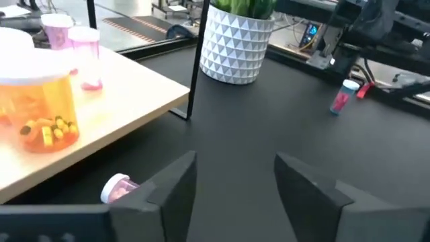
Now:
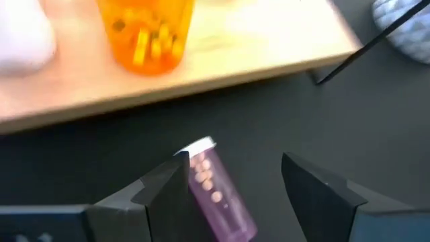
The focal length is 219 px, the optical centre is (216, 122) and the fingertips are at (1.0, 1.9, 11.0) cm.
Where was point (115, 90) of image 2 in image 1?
[39, 165]
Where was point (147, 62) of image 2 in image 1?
[55, 142]
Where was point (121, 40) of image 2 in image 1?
[30, 139]
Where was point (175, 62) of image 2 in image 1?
[76, 135]
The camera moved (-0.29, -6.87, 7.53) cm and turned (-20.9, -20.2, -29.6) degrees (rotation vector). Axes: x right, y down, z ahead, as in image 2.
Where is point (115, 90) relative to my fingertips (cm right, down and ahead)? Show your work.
Match in image 1: (39, 165)
Lens distortion: small
With the camera's turn undone = (39, 165) rotated by (20.9, 20.2, 29.6) degrees = (154, 23)
Parallax in y = 23 - 90 = -67 px
Pixels from centre = 23 - 122 = -99 px
Depth = (focal length · move down - pixels from centre · move ahead) / parallax = (219 · (-6.87) - (-99) · 7.53) / (-67) = (-1504.53 - (-745.47)) / (-67) = -759.06 / (-67) = 11.3 cm
Right of the camera = (x - centre x) · depth / focal length = (115 - 216) · 11.3 / 219 = -5.2 cm
Down from the camera = (y - centre y) · depth / focal length = (90 - 122) · 11.3 / 219 = -1.7 cm
Offset = (right, down, depth) - fingertips = (-5.2, -1.7, 11.3) - (1.0, 1.9, 11.0) = (-6.2, -3.6, 0.3) cm
Between the fingers? no
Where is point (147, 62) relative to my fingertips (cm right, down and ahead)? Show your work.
Match in image 1: (55, 142)
Lens distortion: small
With the camera's turn undone = (55, 142) rotated by (20.9, 20.2, 29.6) degrees = (171, 8)
Parallax in y = 8 - 62 = -54 px
Pixels from centre = 8 - 122 = -114 px
Depth = (focal length · move down - pixels from centre · move ahead) / parallax = (219 · (-6.87) - (-114) · 7.53) / (-54) = (-1504.53 - (-858.42)) / (-54) = -646.11 / (-54) = 12.0 cm
Right of the camera = (x - centre x) · depth / focal length = (147 - 216) · 12.0 / 219 = -3.8 cm
Down from the camera = (y - centre y) · depth / focal length = (62 - 122) · 12.0 / 219 = -3.3 cm
Offset = (right, down, depth) - fingertips = (-3.8, -3.3, 12.0) - (1.0, 1.9, 11.0) = (-4.8, -5.2, 1.0) cm
Between the fingers? no
